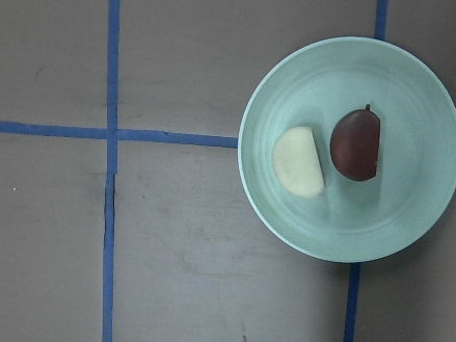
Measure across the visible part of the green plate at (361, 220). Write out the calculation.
Physical size ≈ 20.0 cm
Edges: (350, 37), (350, 261)
Apparent size = 261 - 37 = 224 px
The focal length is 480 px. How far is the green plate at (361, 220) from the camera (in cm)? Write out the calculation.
Distance from the camera = focal length · physical size / apparent size = 480 · 20.0 / 224 = 42.9 cm
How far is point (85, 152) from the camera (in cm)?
45.8
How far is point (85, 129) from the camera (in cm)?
45.5
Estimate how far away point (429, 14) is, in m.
0.434
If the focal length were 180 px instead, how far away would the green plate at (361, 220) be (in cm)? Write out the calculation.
Distance from the camera = focal length · physical size / apparent size = 180 · 20.0 / 224 = 16.1 cm
